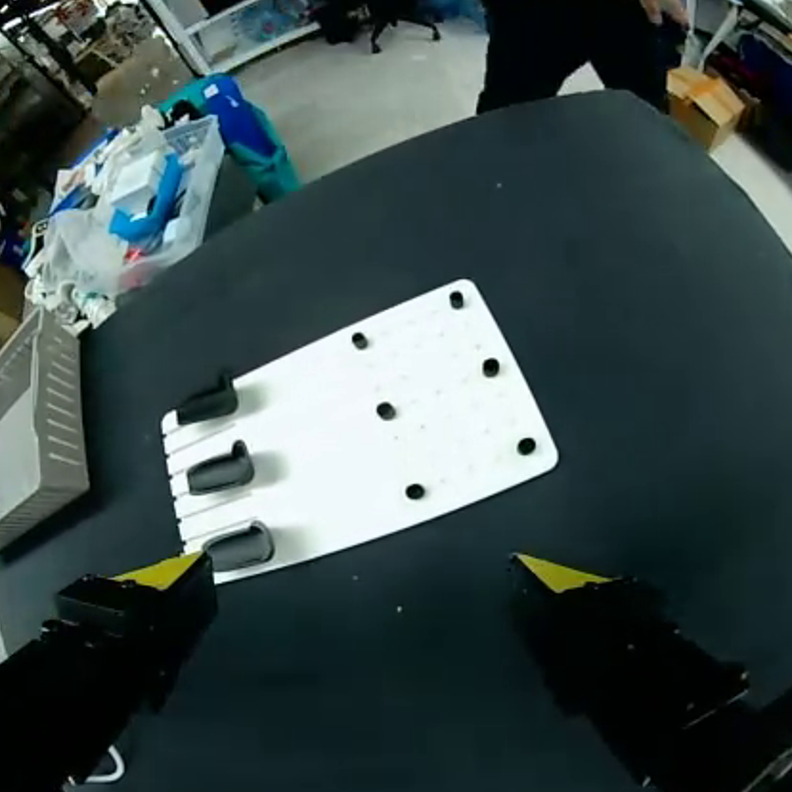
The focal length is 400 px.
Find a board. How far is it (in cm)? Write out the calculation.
Position in the image: (372, 419)
Edges: (306, 347), (386, 534)
Size in pixels = √((386 − 306)² + (534 − 347)²) = 203 px
Actual size ≈ 15.8 cm
Depth = focal length × actual size / size in pixels = 400 × 15.8 / 203 = 31.1 cm
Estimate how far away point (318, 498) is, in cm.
28.9
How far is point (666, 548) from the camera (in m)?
0.215
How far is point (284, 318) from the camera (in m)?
0.347
